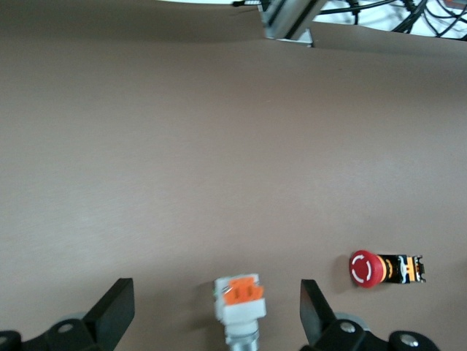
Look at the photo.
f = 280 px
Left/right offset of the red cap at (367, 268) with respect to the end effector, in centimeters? right by 14.7 centimeters
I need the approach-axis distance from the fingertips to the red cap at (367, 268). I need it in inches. 4.9 inches
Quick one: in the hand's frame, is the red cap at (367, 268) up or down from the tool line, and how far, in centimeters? down by 4.2 centimeters
